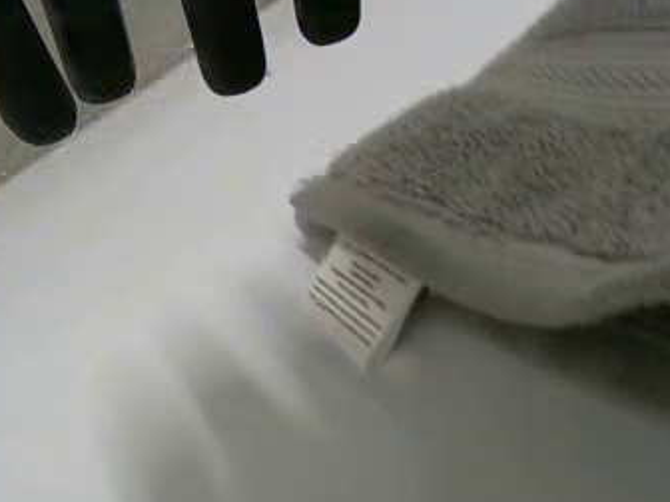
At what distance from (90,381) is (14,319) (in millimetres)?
106

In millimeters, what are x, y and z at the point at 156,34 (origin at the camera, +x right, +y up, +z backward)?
(-151, 183, -667)

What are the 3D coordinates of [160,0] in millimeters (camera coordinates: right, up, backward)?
(-146, 210, -660)

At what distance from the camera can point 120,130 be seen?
59.5cm

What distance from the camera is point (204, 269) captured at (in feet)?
1.130

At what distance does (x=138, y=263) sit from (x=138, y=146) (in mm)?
183

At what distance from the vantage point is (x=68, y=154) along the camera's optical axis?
0.609m

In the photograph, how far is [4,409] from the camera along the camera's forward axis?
0.324m

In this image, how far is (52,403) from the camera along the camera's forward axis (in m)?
0.310

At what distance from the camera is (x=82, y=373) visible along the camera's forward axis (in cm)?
31.8

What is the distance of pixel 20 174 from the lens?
641mm

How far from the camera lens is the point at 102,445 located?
27.3 cm

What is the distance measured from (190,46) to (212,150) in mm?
251

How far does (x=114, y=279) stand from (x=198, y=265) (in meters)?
0.054
